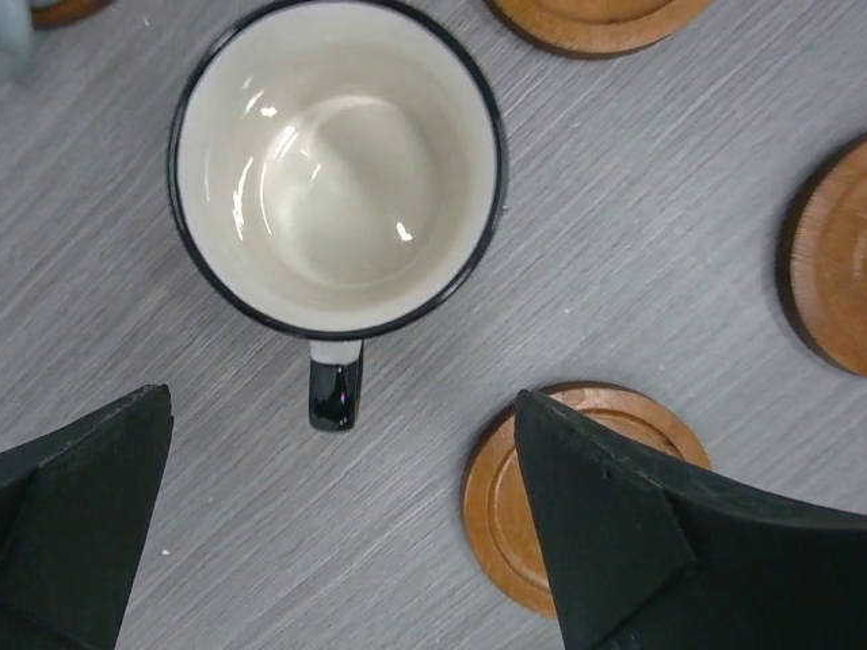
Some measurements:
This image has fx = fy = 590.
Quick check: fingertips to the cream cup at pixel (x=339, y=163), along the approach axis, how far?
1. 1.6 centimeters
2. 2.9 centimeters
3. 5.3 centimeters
3
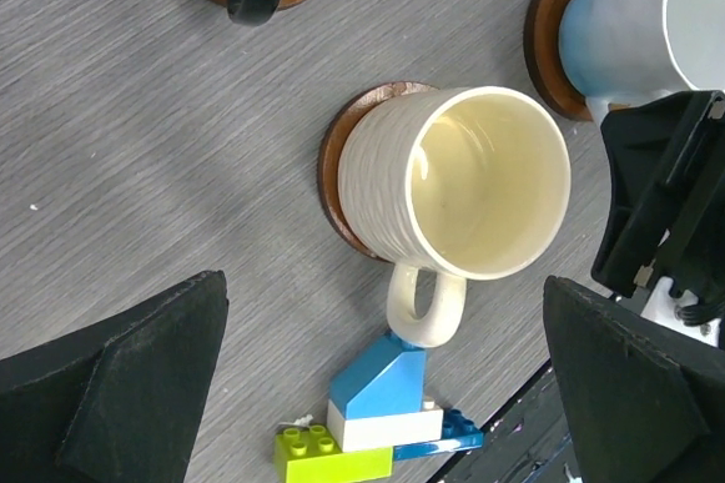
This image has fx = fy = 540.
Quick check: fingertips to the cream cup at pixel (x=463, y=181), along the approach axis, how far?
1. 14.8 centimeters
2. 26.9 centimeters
1
